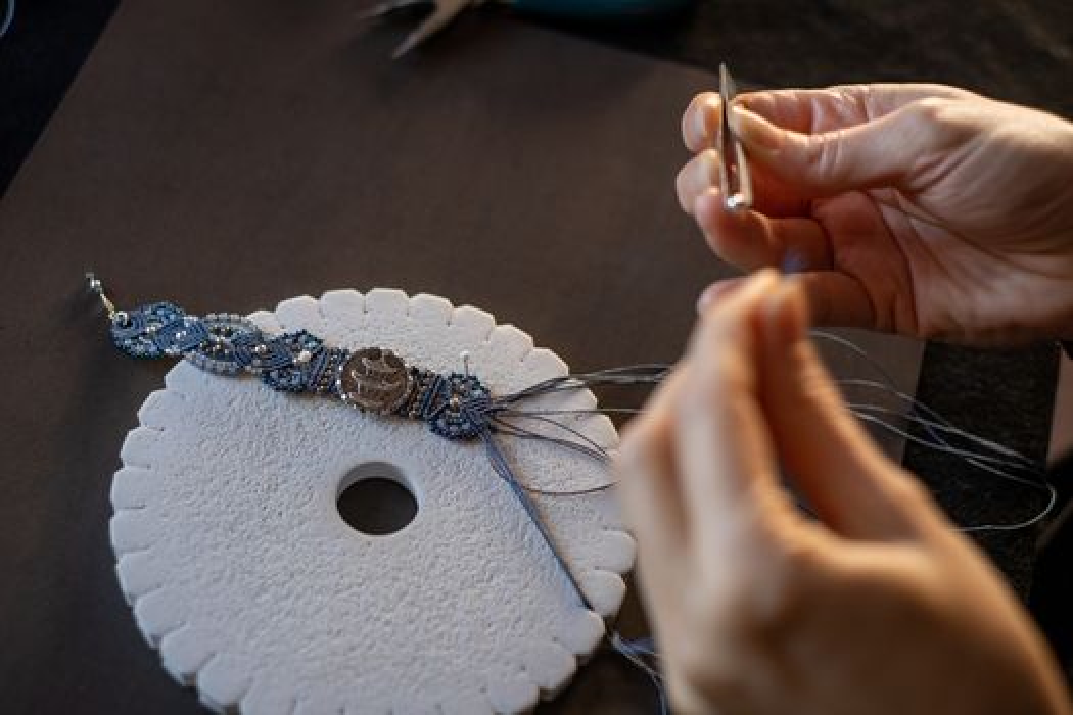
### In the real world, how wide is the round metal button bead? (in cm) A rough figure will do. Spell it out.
Two centimetres.

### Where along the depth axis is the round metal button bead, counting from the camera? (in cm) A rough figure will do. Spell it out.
Fifty-two centimetres.

